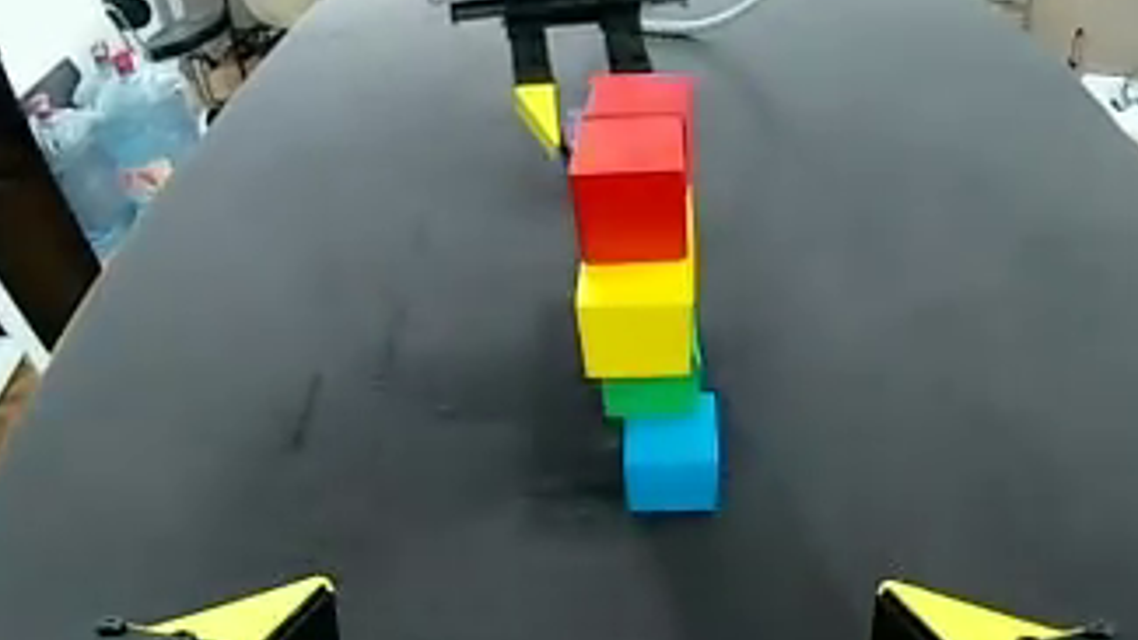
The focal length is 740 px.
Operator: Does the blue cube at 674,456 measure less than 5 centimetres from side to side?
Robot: Yes
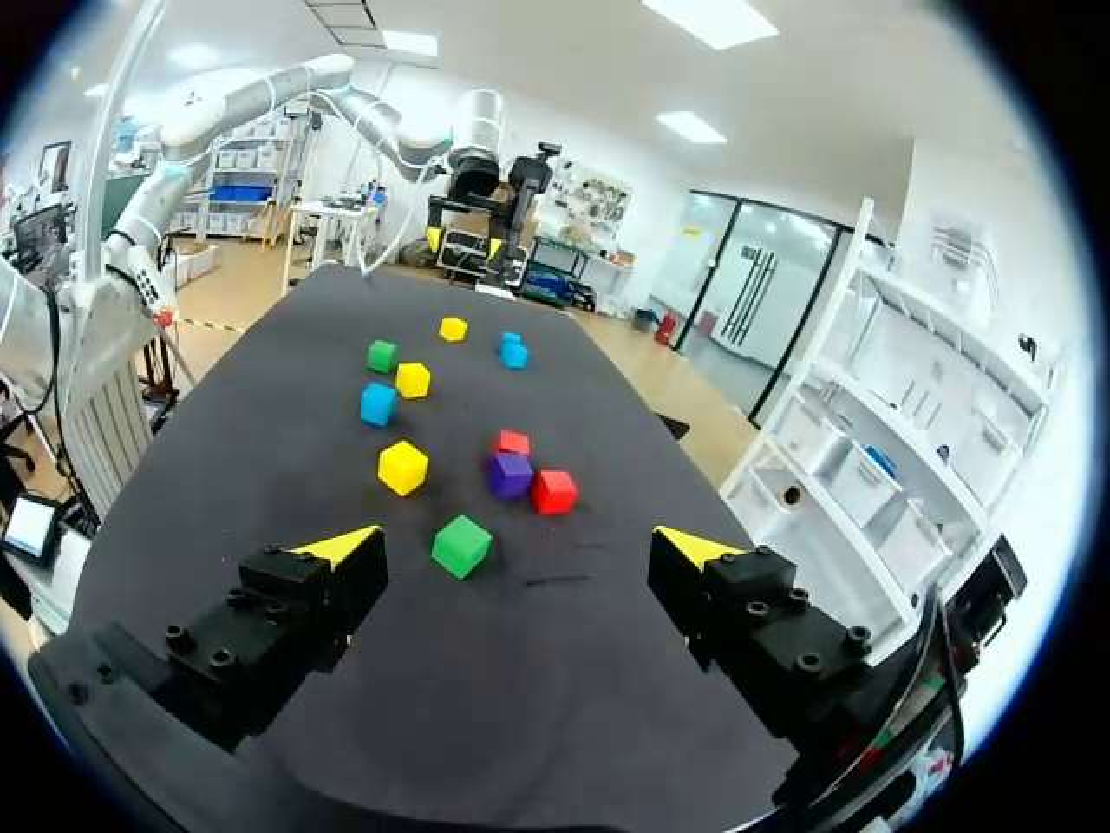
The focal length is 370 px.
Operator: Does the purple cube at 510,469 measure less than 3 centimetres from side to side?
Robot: No
